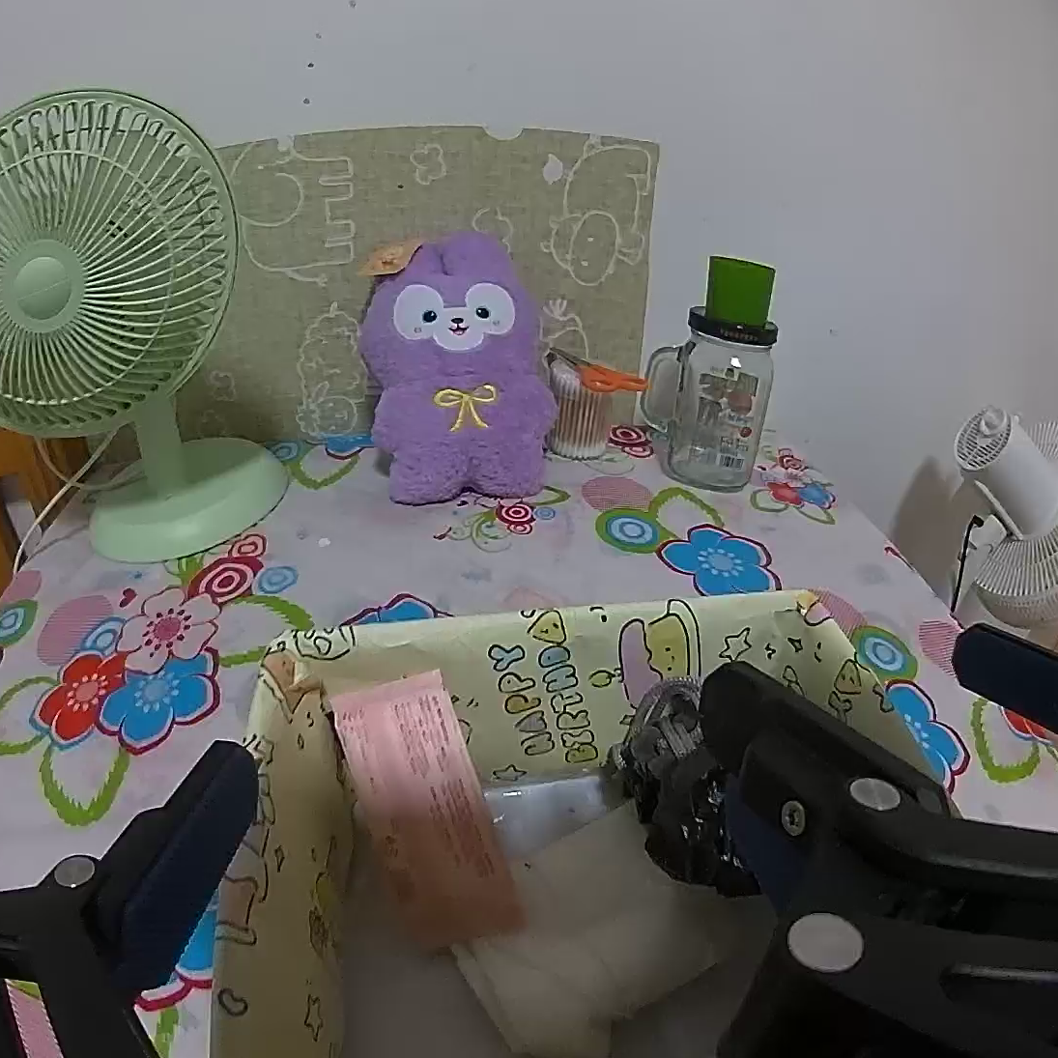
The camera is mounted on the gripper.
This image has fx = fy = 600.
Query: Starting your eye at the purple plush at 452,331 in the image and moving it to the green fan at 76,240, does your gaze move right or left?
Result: Left.
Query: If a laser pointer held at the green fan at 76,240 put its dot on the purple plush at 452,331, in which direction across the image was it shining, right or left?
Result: Right.
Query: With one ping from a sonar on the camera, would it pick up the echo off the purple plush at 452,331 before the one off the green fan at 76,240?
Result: No.
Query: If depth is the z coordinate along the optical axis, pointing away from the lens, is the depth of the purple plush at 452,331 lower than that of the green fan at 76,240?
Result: No.
